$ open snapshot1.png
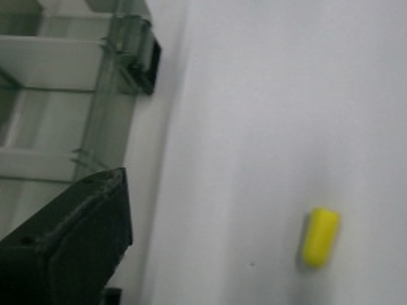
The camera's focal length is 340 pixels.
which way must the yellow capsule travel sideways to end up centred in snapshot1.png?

left

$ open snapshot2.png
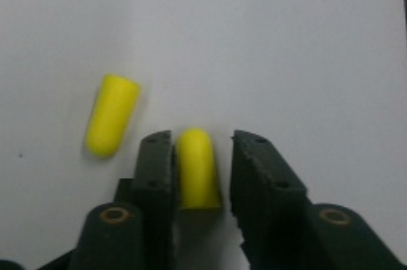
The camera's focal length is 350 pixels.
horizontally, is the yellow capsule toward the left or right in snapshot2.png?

left

